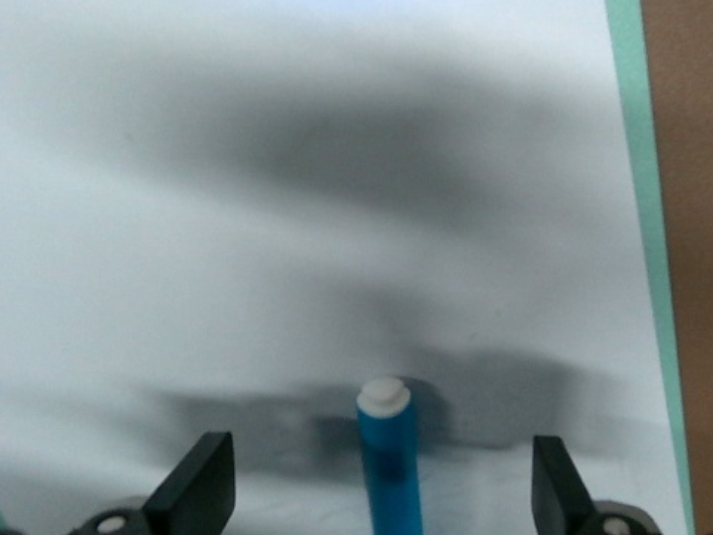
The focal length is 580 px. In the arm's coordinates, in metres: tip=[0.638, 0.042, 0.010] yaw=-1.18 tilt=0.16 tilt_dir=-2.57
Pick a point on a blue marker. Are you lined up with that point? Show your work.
Blue marker: at (393, 497)
Spot straight below the gripper: (388, 455)
Error right in the image: about 0.001 m
Error up in the image: about -0.014 m
Image right, in the arm's axes = (cos(yaw), sin(yaw)) = (cos(-1.18), sin(-1.18)) = (0.381, -0.925)
Image up, in the arm's axes = (-sin(yaw), cos(yaw)) = (0.925, 0.381)
Move = error right * image right + error up * image up = 0.001 * (0.381, -0.925) + (-0.014) * (0.925, 0.381) = (-0.013, -0.006) m
New position = tip + move = (0.638, 0.042) + (-0.013, -0.006) = (0.625, 0.036) m
Distance to move = sqrt((-0.013)^2 + (-0.006)^2) = 0.014 m
Lined up (within 0.02 m)? 0.014 < 0.02, so yes
